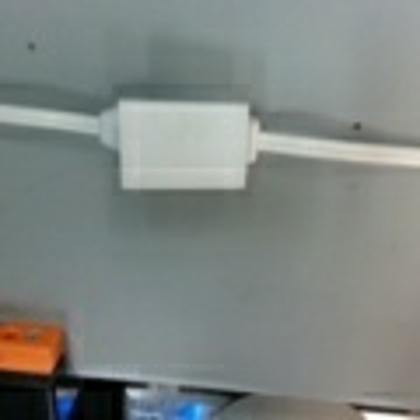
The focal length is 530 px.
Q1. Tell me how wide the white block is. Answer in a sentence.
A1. Measured across, the white block comes to 2.9 centimetres.

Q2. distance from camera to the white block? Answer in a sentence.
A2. The z-distance from the camera to the white block is 18.2 centimetres.

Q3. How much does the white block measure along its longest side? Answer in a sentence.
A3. End to end, the white block spans about 4.3 centimetres.

